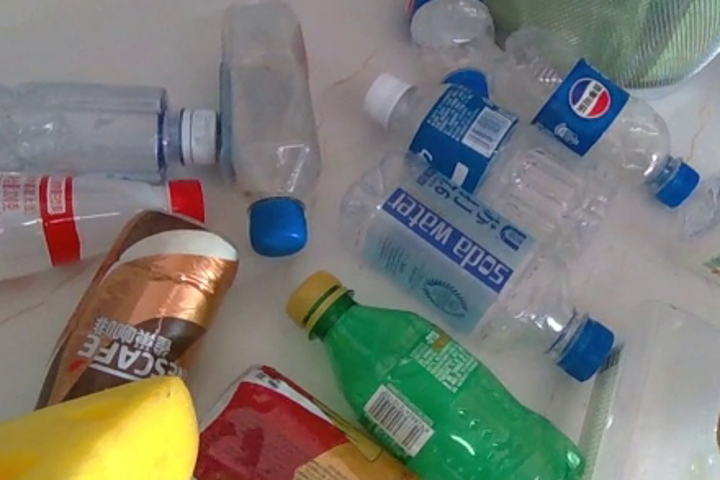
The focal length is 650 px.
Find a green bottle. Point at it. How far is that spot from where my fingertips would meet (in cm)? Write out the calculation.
Where the fingertips would meet: pixel (456, 409), depth ≈ 9.4 cm
Green bottle: pixel (432, 403), depth ≈ 28.4 cm
Forward = object depth - fingertip depth = 28.4 - 9.4 = 19.0 cm
Right of the fingertips ≈ -0.7 cm
Down from the fingertips ≈ 6.8 cm
Straight-line distance = √(forward² + right² + down²) = √(19.0² + (-0.7)² + 6.8²) = 20.2 cm
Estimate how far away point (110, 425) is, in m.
0.076
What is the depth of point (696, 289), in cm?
41.5
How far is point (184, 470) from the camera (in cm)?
9.2
